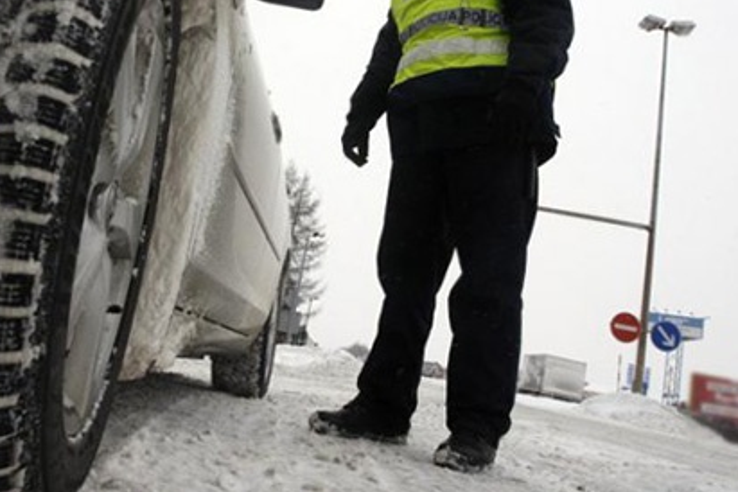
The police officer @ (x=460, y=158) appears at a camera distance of 3.24m.
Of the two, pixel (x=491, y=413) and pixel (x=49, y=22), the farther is pixel (x=491, y=413).
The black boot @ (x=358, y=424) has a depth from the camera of 3.33m.
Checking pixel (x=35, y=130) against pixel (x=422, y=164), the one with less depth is pixel (x=35, y=130).
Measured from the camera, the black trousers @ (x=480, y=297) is 3.11m away.
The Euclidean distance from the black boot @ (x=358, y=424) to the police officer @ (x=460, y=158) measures 0.86m.
